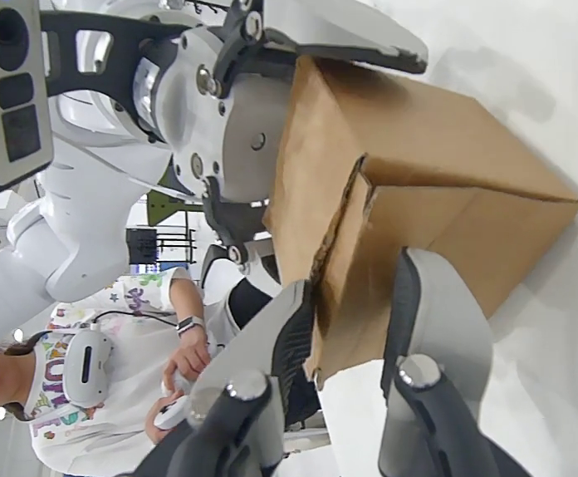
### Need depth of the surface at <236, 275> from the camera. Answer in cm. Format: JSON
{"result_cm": 103.9}

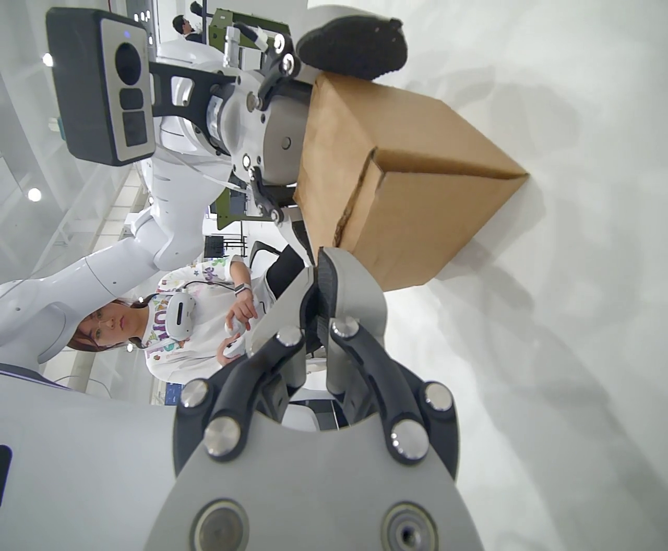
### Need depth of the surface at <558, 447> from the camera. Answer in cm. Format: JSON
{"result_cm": 9.4}

